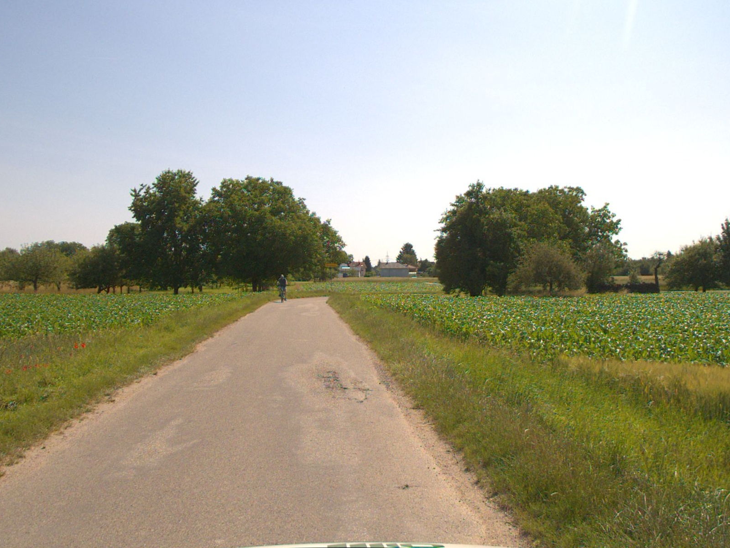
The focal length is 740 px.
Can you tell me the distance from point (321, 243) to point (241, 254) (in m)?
8.45

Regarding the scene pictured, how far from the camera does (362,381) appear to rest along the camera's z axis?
10693 mm

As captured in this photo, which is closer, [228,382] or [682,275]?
[228,382]

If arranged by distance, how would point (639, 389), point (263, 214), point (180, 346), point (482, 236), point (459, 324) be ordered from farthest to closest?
point (263, 214)
point (482, 236)
point (459, 324)
point (180, 346)
point (639, 389)

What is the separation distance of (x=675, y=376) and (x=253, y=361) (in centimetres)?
696

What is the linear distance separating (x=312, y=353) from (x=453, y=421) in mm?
7244

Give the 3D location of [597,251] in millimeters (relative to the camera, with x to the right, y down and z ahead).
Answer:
(24646, -2256, 78566)

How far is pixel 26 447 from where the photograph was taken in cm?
651

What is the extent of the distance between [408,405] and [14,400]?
4.58 metres

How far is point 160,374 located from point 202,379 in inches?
44.9

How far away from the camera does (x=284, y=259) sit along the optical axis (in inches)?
3035

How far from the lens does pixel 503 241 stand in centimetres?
6615

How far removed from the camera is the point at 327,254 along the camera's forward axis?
260 feet

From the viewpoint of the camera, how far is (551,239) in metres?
73.8

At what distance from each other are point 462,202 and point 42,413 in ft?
212

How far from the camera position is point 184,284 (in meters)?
79.1

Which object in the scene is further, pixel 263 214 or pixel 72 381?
pixel 263 214

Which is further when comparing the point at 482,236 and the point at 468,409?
the point at 482,236

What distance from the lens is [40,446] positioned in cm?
666

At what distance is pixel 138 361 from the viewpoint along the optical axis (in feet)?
39.5

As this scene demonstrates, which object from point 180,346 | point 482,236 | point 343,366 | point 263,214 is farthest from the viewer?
point 263,214

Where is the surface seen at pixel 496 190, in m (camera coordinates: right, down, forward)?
(12.72, -7.72, 71.62)

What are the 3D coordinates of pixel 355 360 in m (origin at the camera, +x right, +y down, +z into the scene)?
(-0.18, 1.46, 12.99)
